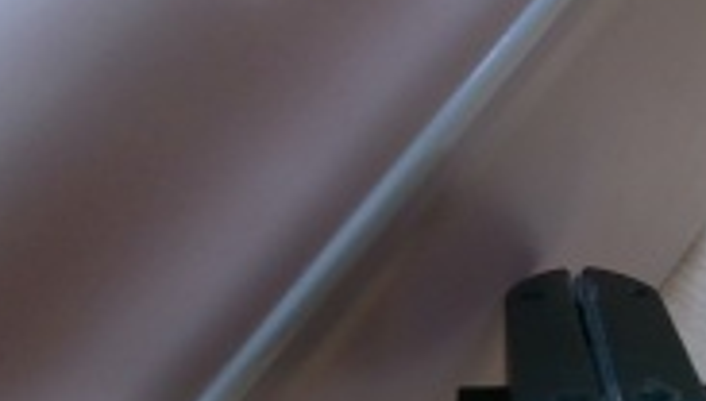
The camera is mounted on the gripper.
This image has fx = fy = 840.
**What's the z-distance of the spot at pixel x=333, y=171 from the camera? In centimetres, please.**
8.4

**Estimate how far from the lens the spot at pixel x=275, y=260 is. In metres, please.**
0.072

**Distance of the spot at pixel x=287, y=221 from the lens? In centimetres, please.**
8.3

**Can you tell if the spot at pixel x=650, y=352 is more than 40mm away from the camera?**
Yes.

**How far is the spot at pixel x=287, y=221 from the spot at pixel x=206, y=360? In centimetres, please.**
1.9

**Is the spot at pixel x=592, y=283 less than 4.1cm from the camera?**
No.

